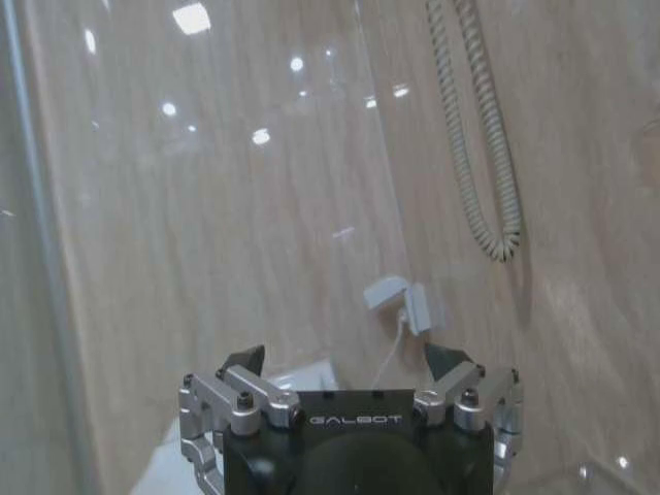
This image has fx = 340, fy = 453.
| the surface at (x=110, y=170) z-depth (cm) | 79.6 |
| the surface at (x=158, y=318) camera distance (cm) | 79.0 |
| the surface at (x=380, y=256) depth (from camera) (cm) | 76.6 |
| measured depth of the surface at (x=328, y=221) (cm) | 77.2 |
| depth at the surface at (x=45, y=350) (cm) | 78.9 |
